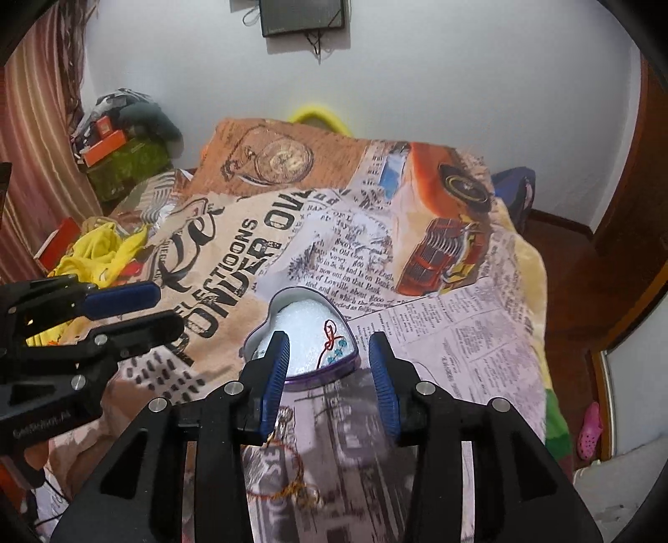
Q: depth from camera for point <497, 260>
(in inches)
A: approx. 12.6 inches
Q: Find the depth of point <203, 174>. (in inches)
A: approx. 21.3 inches
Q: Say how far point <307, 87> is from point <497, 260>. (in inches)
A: approx. 48.1 inches
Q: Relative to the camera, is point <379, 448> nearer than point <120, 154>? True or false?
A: true
